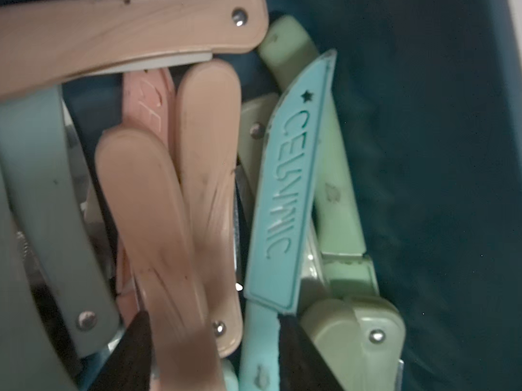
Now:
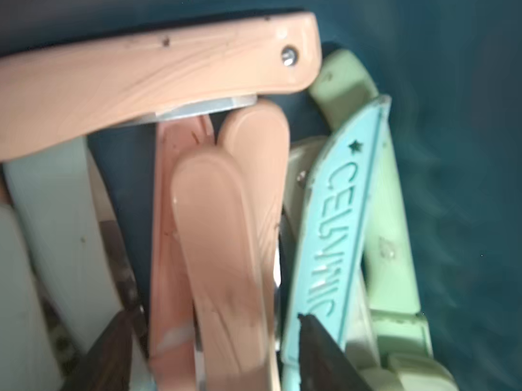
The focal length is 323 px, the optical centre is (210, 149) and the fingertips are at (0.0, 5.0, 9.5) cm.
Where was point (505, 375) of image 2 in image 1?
[443, 302]
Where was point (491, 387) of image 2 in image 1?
[429, 315]
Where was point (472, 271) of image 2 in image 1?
[411, 210]
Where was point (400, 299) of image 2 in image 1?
[347, 241]
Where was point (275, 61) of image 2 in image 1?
[226, 21]
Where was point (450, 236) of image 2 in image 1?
[388, 176]
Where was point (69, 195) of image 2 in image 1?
[44, 138]
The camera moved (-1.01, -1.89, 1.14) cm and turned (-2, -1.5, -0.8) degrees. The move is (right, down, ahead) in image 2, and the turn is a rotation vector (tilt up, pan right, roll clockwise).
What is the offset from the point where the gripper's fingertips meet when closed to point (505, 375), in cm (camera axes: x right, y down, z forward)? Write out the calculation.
Match in image 1: (443, 302)
Lens distortion: small
With the camera's turn undone = (443, 302) rotated by (2, 1.5, 0.8) degrees = (450, 294)
Shift in y = 294 - 375 = -81 px
Pixels from centre = 294 - 149 = 145 px
Depth = (focal length * move down - pixels from centre * move ahead) / shift = (323 * (-1.89) - 145 * 1.14) / (-81) = (-610.47 - 165.3) / (-81) = -775.77 / (-81) = 9.6 cm
Right of the camera ≈ 8.8 cm
Down from the camera ≈ 6.3 cm
Offset = (right, down, depth) - fingertips = (8.8, 6.3, 9.6) - (0.0, 5.0, 9.5) = (8.8, 1.3, 0.1) cm
Between the fingers? no
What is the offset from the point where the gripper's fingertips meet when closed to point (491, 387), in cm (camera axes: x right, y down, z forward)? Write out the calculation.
Match in image 1: (429, 315)
Lens distortion: small
With the camera's turn undone = (429, 315) rotated by (2, 1.5, 0.8) degrees = (435, 307)
Shift in y = 307 - 387 = -80 px
Pixels from centre = 307 - 149 = 158 px
Depth = (focal length * move down - pixels from centre * move ahead) / shift = (323 * (-1.89) - 158 * 1.14) / (-80) = (-610.47 - 180.12) / (-80) = -790.59 / (-80) = 9.9 cm
Right of the camera ≈ 8.6 cm
Down from the camera ≈ 6.9 cm
Offset = (right, down, depth) - fingertips = (8.6, 6.9, 9.9) - (0.0, 5.0, 9.5) = (8.6, 1.9, 0.4) cm
Between the fingers? no
